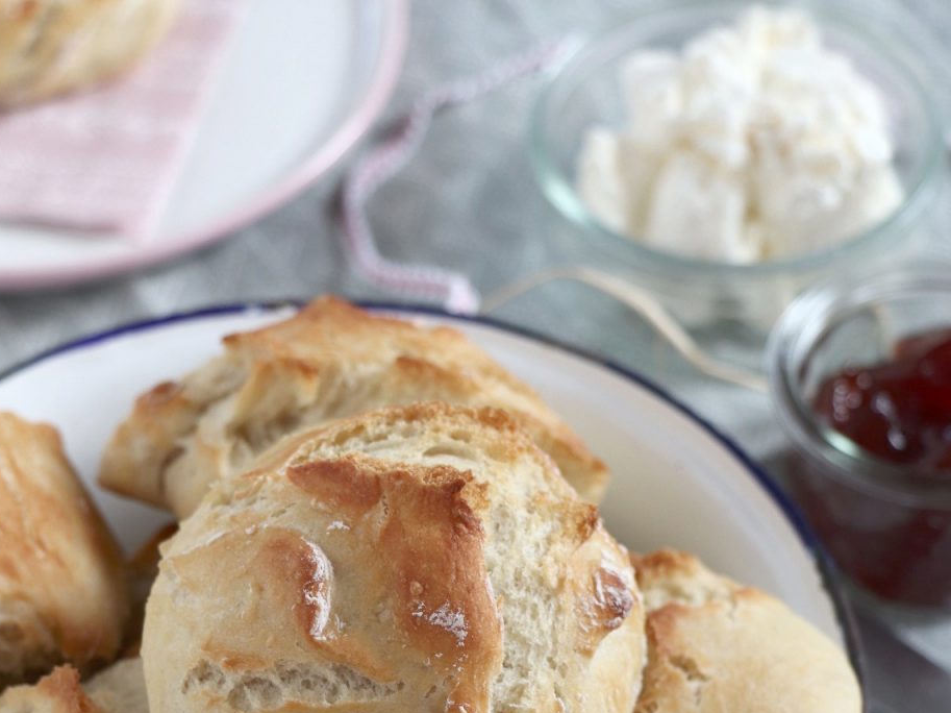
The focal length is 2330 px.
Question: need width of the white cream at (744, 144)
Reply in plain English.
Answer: Around 83 millimeters, I'd say.

